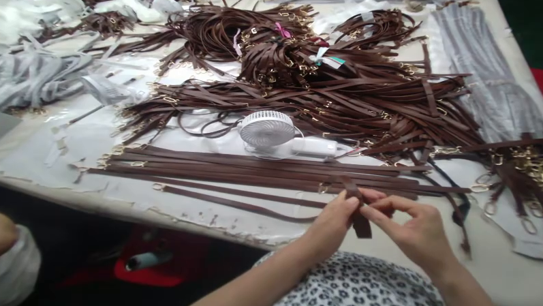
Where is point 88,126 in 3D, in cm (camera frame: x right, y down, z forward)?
(-83.2, -17.5, 106.3)

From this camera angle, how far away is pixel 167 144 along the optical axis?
2.930 ft

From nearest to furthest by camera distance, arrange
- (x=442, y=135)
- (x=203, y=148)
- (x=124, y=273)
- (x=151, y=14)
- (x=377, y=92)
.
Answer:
(x=442, y=135) → (x=377, y=92) → (x=203, y=148) → (x=124, y=273) → (x=151, y=14)

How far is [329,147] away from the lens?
28.36 inches

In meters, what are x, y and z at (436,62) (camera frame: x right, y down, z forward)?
(0.730, -0.530, 0.803)

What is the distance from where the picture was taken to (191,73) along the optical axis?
1.075 m

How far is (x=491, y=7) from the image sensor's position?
93.2 cm

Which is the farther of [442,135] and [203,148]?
[203,148]

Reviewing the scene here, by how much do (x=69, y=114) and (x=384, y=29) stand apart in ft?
5.463

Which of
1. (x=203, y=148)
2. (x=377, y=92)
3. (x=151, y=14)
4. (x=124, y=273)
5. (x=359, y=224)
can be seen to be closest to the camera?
(x=359, y=224)

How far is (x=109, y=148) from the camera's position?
3.133ft

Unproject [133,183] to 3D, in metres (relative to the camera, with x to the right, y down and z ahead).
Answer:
(-0.470, 0.128, 0.834)

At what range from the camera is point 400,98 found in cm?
71.2

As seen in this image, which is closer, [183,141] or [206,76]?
[183,141]

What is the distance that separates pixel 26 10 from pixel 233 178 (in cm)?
271.8

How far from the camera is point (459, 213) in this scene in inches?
23.09

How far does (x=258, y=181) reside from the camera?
745mm

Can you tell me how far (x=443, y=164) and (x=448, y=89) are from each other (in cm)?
39.7

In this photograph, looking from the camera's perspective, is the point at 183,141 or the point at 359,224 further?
the point at 183,141

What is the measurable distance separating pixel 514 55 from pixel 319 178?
46.82 inches

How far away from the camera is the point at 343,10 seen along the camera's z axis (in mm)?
1075

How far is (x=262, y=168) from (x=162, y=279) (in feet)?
2.350

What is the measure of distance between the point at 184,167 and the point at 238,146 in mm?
212
